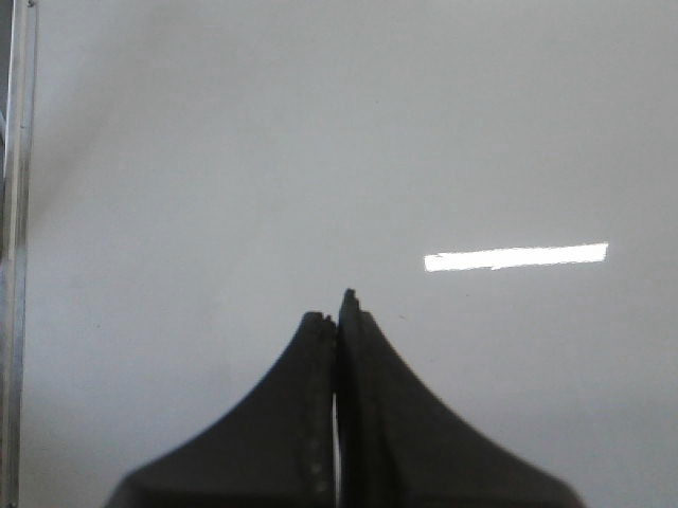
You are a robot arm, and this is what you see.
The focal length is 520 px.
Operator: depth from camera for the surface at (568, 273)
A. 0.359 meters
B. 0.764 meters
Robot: A
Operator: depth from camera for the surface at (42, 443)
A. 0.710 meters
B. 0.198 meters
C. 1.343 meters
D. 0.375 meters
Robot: D
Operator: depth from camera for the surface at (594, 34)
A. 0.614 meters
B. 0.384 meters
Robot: B
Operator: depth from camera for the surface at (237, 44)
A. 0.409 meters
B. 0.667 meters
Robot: A
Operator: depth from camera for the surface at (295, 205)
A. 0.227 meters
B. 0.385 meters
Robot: B
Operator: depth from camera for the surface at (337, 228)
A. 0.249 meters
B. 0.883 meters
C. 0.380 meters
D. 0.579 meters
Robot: C
